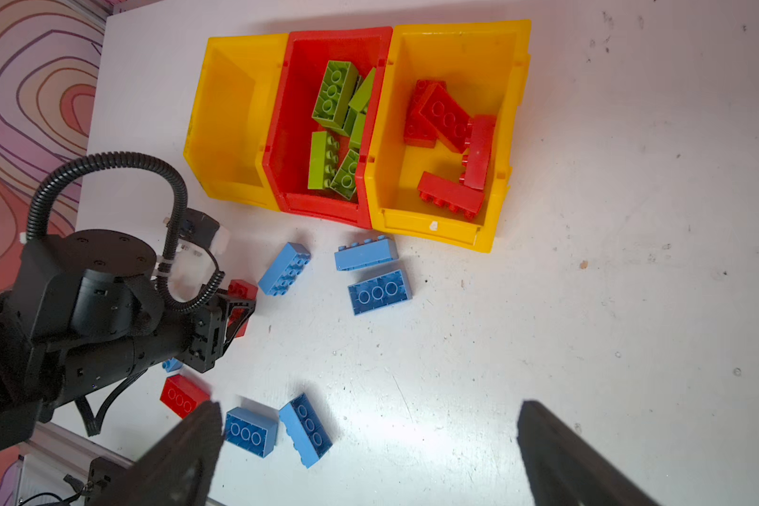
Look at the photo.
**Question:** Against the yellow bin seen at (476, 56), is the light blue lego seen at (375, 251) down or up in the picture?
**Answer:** down

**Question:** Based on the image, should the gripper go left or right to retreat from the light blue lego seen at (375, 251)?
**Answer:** left

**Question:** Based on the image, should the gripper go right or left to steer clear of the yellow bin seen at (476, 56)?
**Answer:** left

